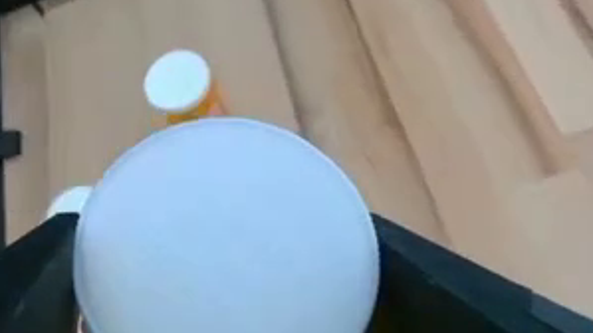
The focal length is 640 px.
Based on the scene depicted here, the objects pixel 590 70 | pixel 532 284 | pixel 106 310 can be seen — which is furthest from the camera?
pixel 590 70

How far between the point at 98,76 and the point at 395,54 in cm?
25.3

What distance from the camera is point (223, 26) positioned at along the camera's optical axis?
20.07 inches

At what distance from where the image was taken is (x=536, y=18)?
515mm

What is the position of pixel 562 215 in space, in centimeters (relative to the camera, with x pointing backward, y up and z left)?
(-45.4, -3.0, -16.4)

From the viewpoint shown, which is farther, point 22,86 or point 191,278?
point 22,86

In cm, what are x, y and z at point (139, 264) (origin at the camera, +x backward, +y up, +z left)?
(-9.1, -1.4, 2.3)

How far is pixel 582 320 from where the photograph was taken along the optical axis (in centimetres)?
7.8

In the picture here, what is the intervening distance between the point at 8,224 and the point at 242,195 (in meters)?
0.48

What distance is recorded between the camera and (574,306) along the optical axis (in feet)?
1.42

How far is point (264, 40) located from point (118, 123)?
143mm

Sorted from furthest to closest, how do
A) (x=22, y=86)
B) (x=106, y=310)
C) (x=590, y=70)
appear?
(x=22, y=86), (x=590, y=70), (x=106, y=310)

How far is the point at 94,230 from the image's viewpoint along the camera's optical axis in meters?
0.09

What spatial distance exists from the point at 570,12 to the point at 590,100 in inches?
2.89

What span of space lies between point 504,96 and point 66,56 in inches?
14.56

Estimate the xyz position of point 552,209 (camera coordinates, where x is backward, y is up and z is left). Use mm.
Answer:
(-457, -26, -160)

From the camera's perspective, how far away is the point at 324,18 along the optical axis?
55.0 cm

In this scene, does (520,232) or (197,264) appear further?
(520,232)

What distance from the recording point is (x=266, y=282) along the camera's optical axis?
92mm

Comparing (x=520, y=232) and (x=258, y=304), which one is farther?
(x=520, y=232)

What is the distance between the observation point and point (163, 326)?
0.09 meters

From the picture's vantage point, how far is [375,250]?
98mm

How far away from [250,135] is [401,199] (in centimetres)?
38.0
